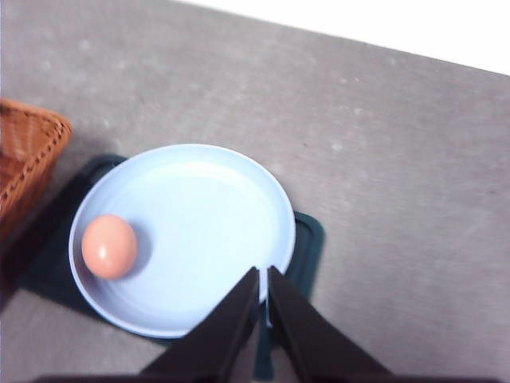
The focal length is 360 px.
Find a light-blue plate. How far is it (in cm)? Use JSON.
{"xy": [208, 231], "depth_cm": 35.4}
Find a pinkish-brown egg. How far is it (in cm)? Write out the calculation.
Location: (108, 246)
Opposite edges: (109, 215), (109, 279)
Apparent span = 279 - 215 = 64 px
Real span: about 5.5 cm
Distance = focal length * real span / apparent span = 360 * 5.5 / 64 = 30.9 cm
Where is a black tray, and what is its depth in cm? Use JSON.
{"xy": [307, 240], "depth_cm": 36.1}
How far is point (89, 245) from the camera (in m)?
0.298
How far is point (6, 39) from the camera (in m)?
0.554
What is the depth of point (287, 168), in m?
0.428
